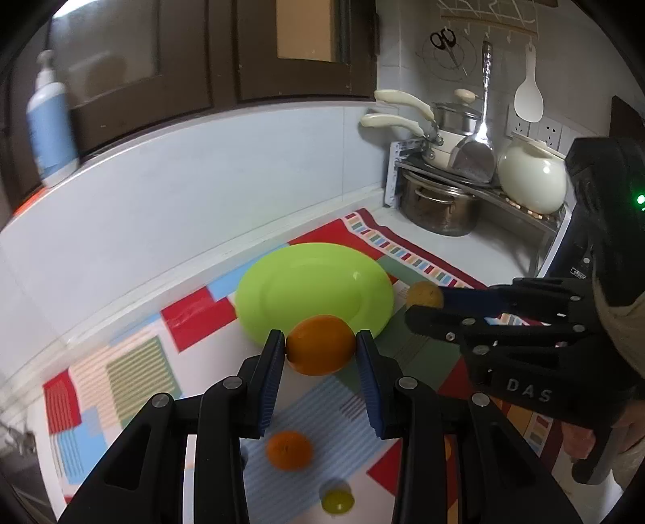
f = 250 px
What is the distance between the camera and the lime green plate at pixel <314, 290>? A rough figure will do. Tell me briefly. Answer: Approximately 36 cm.
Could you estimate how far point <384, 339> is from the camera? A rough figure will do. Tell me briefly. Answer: I'd estimate 30 cm.
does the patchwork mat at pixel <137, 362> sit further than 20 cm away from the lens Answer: yes
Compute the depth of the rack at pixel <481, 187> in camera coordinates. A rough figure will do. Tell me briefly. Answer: The rack at pixel <481, 187> sits about 38 cm away.
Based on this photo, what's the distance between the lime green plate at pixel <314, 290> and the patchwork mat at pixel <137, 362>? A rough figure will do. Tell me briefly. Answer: Straight line: 28 cm.
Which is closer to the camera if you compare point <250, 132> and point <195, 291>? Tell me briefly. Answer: Point <250, 132>, I think.
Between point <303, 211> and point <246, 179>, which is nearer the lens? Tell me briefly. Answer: Point <246, 179>, it seems.
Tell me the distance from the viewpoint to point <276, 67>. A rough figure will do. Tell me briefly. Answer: Close to 31 cm.
